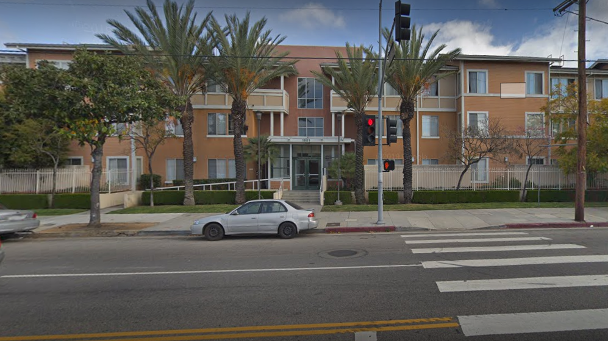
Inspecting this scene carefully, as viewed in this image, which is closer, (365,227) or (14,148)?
(365,227)

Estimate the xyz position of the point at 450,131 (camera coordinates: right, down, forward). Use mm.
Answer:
(9351, -2513, 22141)

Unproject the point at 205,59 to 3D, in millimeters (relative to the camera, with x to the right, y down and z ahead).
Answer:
(-5498, -6232, 19406)

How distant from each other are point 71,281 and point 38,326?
93.9 inches

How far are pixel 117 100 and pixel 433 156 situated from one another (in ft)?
69.7

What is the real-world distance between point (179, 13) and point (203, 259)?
14.8 m

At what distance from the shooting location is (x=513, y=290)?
5.71 meters

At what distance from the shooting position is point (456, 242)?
9.87 metres

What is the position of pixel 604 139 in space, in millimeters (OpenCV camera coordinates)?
(14975, -1568, 17297)

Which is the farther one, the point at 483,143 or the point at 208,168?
the point at 208,168

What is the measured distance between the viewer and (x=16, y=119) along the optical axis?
1839cm

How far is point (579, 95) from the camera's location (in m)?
13.9

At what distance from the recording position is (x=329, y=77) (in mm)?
25938

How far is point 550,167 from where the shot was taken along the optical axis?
21.3m

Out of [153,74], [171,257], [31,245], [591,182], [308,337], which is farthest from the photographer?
[591,182]

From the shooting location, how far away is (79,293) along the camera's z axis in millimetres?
6156

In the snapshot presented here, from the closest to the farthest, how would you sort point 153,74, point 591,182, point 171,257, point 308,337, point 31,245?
1. point 308,337
2. point 171,257
3. point 31,245
4. point 153,74
5. point 591,182

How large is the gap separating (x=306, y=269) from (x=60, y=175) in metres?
19.8

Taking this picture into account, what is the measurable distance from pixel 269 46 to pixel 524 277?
1716 cm

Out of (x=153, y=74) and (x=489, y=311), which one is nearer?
(x=489, y=311)

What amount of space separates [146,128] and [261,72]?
717 centimetres

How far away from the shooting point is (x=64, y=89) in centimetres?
1236

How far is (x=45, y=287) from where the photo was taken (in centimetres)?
650
